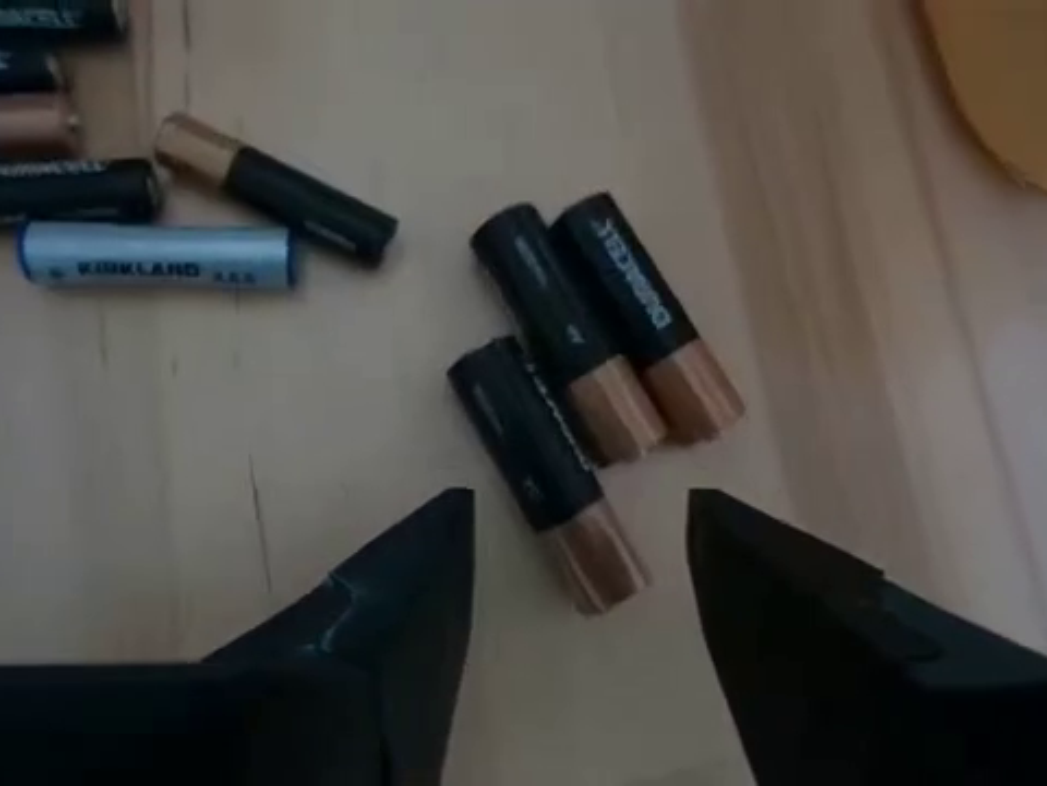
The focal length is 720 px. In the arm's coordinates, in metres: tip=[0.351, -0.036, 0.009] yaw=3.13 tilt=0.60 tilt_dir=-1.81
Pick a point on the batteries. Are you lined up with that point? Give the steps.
Batteries: pixel (557, 352)
Spot straight below the gripper: (566, 521)
Gap right in the image ≈ -0.001 m
Gap up in the image ≈ 0.028 m
Image right, in the arm's axes = (cos(yaw), sin(yaw)) = (cos(3.13), sin(3.13)) = (-1.000, 0.012)
Image up, in the arm's axes = (-sin(yaw), cos(yaw)) = (-0.012, -1.000)
Move = gap right * image right + gap up * image up = -0.001 * (-1.000, 0.012) + 0.028 * (-0.012, -1.000) = (0.001, -0.028) m
Target = tip + move = (0.351, -0.036) + (0.001, -0.028) = (0.352, -0.064) m
Distance to move = sqrt(0.001^2 + (-0.028)^2) = 0.028 m
Lined up (within 0.02 m)? 0.028 >= 0.02, so no
